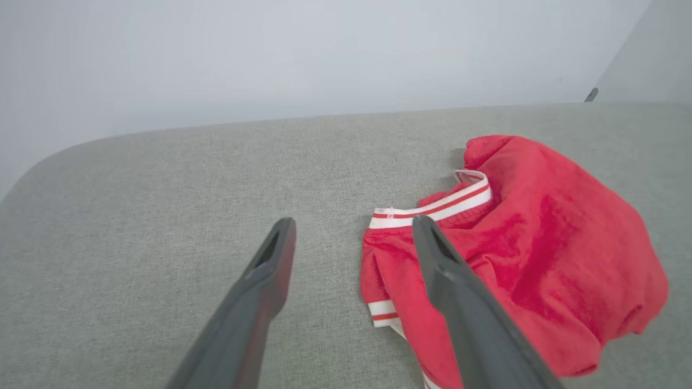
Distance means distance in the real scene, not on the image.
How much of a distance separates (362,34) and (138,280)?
0.439 meters

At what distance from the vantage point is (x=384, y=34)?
46.7 cm

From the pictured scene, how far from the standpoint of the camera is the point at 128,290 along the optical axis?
242 mm

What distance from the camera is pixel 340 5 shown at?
0.422 meters

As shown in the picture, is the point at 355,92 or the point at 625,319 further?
the point at 355,92

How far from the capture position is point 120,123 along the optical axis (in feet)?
1.692

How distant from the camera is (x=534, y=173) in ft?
0.752

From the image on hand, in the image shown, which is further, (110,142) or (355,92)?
(355,92)

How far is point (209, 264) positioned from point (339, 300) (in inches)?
4.51

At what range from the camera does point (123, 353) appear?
0.699 feet

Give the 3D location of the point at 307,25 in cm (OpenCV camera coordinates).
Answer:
(-5.8, -25.7, 43.6)

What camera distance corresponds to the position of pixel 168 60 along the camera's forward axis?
1.460 ft

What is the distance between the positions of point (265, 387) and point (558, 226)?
0.235 metres

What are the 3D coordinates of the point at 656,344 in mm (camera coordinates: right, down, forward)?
(246, 120, 215)

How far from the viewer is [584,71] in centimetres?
59.5

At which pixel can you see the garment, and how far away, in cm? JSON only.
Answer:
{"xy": [544, 254], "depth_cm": 20.4}

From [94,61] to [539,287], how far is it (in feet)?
2.025
